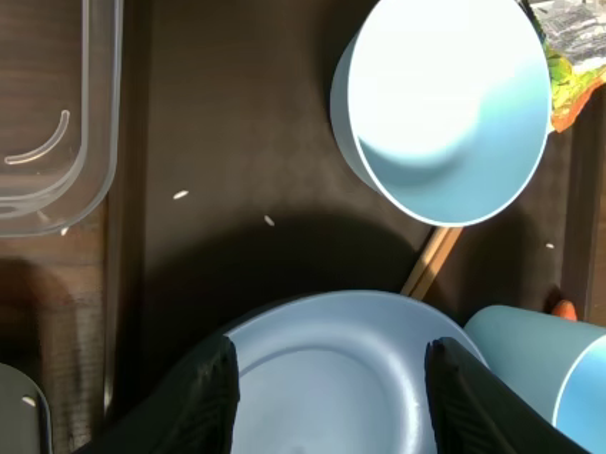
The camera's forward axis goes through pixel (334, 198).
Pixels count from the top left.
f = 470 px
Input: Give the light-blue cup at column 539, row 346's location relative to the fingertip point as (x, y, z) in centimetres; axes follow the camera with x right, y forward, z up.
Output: (10.7, 14.4, -4.3)
